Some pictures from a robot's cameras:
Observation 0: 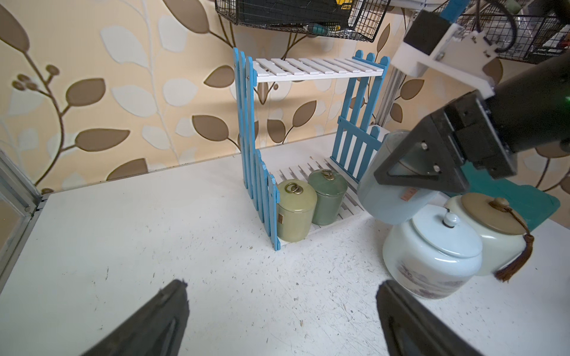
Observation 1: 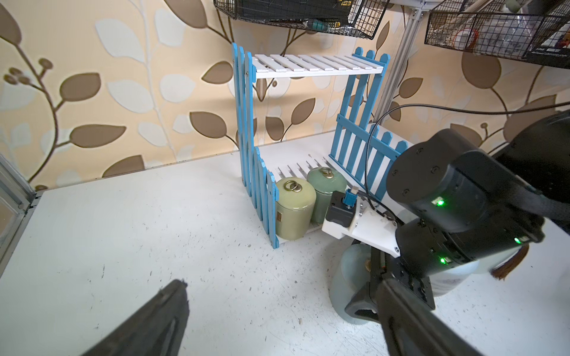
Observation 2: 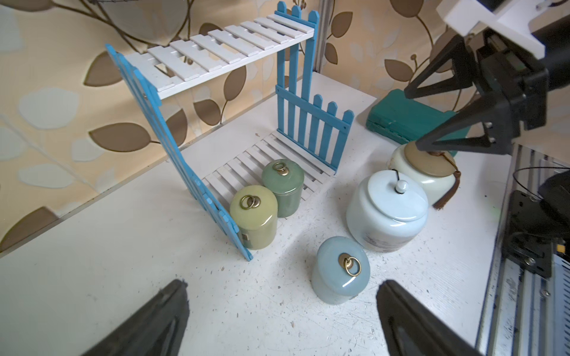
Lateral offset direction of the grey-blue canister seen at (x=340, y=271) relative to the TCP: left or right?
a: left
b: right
b: right

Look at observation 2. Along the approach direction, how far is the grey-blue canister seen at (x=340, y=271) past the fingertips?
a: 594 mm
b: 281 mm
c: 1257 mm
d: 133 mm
d: 133 mm

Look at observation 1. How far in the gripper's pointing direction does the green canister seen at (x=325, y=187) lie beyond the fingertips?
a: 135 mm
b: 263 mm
b: 263 mm

